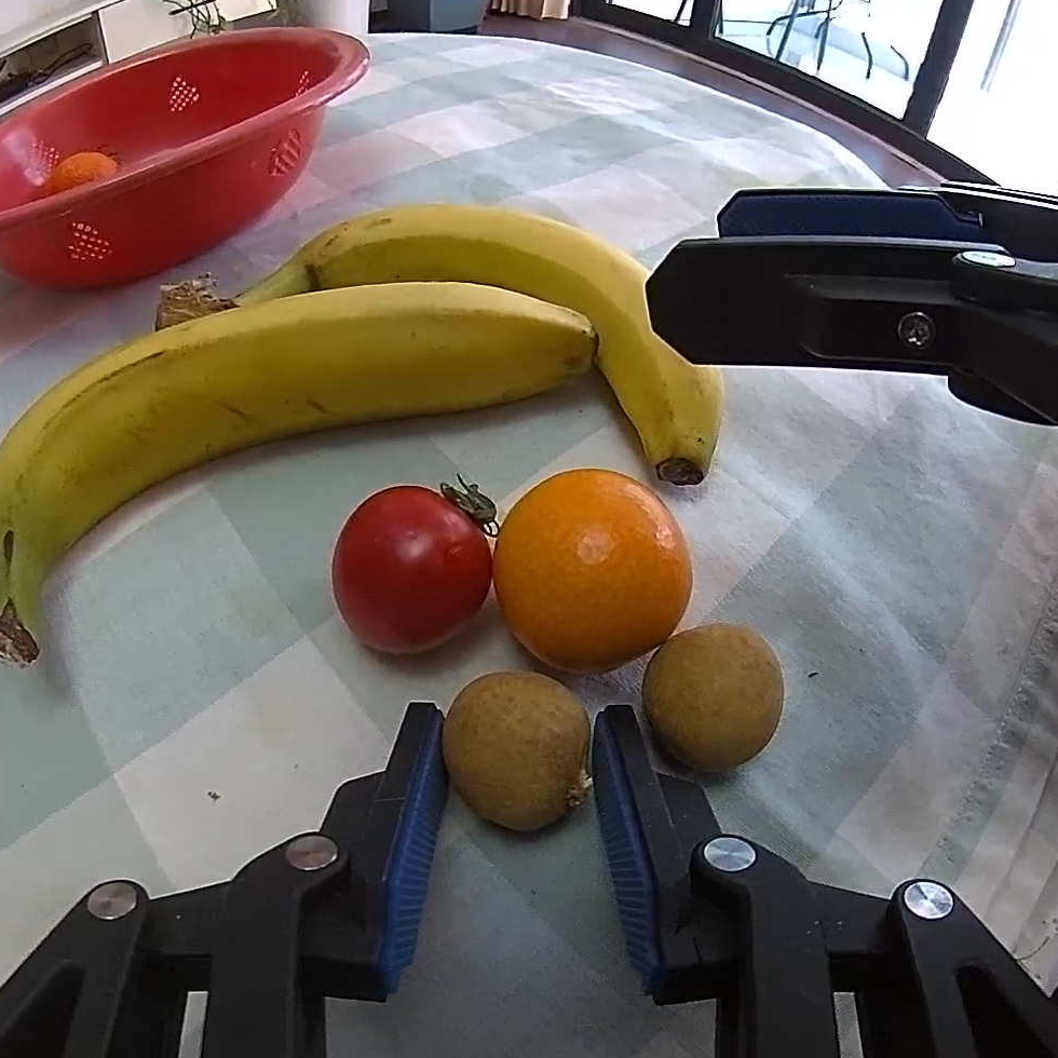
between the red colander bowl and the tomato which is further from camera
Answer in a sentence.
I think the red colander bowl.
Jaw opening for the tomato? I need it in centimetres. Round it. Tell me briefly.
About 3 cm.
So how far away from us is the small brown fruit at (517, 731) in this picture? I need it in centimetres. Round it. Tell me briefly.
Roughly 11 cm.
